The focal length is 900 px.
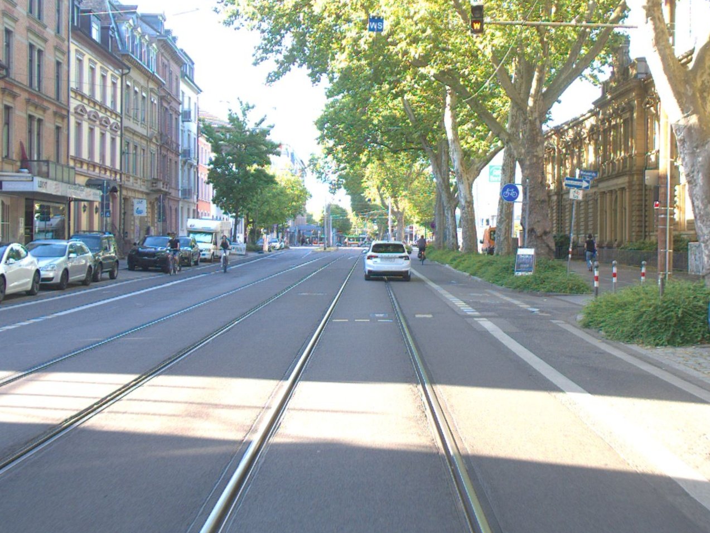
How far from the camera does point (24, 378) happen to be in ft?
32.5

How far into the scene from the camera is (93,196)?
1888 inches

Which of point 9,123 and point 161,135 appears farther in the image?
point 161,135

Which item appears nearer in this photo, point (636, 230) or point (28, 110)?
point (28, 110)

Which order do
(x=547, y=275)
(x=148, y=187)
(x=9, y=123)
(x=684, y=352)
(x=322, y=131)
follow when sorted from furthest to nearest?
(x=322, y=131) → (x=148, y=187) → (x=9, y=123) → (x=547, y=275) → (x=684, y=352)

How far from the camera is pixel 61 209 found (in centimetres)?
4938

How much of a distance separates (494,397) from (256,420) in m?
2.53

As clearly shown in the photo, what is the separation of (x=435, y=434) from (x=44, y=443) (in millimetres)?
2959

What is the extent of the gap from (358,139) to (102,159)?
22.0 meters

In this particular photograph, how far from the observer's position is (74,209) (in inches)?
1995

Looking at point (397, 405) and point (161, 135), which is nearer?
point (397, 405)

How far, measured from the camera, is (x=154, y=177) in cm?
7000

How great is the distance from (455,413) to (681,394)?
3.01m

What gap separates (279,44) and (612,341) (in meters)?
22.2

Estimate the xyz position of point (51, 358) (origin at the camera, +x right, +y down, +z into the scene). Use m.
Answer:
(-3.80, 1.09, 11.49)

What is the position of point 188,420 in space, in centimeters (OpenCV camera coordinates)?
(-138, 122, 763)

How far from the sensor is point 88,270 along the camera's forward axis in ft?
101

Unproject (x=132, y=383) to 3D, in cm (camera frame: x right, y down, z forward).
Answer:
(-232, 117, 956)

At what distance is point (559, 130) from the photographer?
7364cm

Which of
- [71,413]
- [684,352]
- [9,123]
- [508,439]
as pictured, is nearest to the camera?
[508,439]

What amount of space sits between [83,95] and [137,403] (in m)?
46.4

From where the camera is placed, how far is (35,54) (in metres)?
44.2

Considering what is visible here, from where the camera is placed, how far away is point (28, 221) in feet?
160
